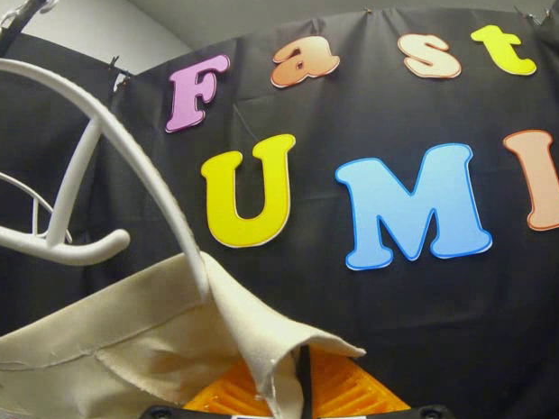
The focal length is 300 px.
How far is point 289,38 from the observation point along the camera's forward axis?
34.05 inches

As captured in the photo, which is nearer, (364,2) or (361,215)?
(361,215)

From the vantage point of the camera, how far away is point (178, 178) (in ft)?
2.787

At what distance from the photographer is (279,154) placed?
75.3 cm

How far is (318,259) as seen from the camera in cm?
65.9

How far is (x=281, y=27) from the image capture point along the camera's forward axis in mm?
900

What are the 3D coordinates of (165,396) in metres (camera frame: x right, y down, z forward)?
(-0.066, 0.117, 0.118)

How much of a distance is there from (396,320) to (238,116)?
30.38 inches

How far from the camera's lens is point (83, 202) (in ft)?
2.850

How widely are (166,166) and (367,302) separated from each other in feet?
2.452

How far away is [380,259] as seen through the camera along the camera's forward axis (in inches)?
24.00

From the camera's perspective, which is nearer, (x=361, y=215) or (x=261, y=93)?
(x=361, y=215)

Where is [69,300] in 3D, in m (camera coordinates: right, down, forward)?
(-0.710, 0.339, 0.728)

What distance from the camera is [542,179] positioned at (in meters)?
0.472

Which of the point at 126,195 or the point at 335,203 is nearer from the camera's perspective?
the point at 335,203

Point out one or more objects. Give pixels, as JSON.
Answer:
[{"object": "hanger", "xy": [16, 150]}]

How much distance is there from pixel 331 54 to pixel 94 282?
1136 mm

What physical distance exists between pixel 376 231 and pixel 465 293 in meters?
0.271
